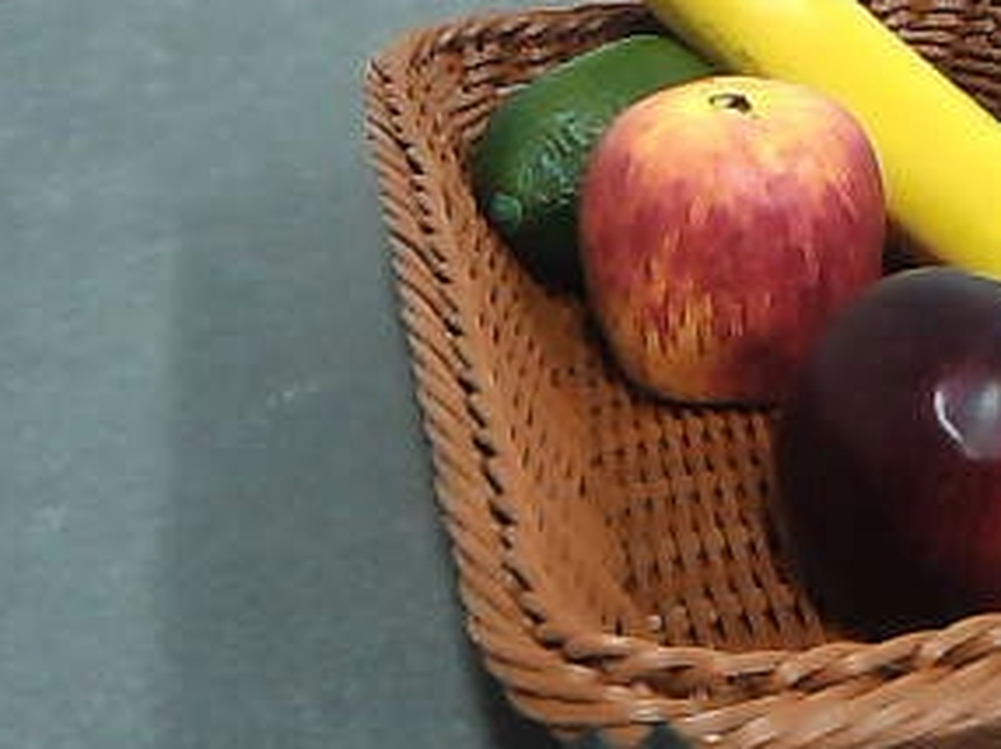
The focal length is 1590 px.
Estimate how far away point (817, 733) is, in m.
0.212
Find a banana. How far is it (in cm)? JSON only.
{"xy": [978, 201], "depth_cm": 37.4}
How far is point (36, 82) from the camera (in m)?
0.594
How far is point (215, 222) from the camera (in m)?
0.488
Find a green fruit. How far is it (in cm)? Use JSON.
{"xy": [526, 166], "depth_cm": 39.4}
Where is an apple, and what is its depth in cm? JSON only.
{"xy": [729, 197], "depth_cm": 33.2}
